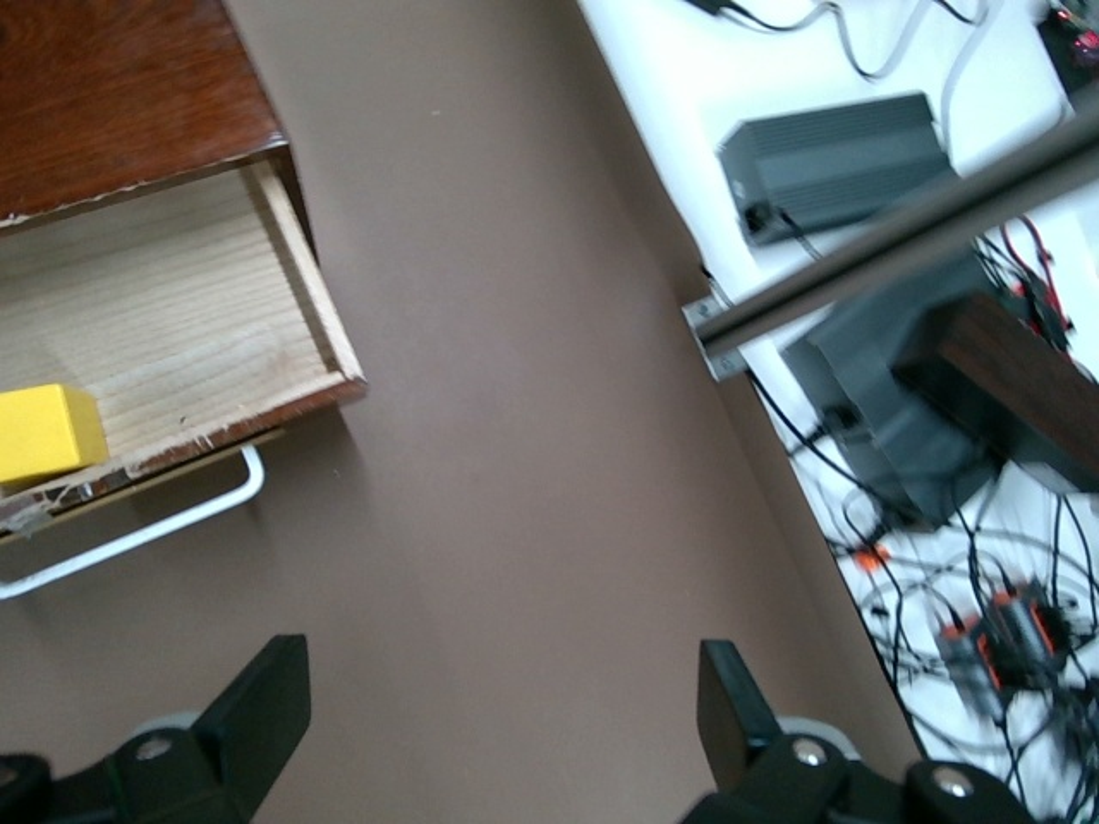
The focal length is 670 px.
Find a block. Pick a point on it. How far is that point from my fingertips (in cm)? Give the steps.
Where the fingertips would meet: at (510, 656), depth ≈ 16.4 cm
Block: at (45, 431), depth ≈ 37.1 cm
Forward = object depth − fingertip depth = 37.1 − 16.4 = 20.7 cm
Right of the fingertips ≈ -27.5 cm
Down from the fingertips ≈ -5.0 cm
Straight-line distance = √(forward² + right² + down²) = √(20.7² + (-27.5)² + (-5.0)²) = 34.8 cm
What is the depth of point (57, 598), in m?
0.507
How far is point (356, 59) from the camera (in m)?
0.626
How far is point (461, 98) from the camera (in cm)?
64.8
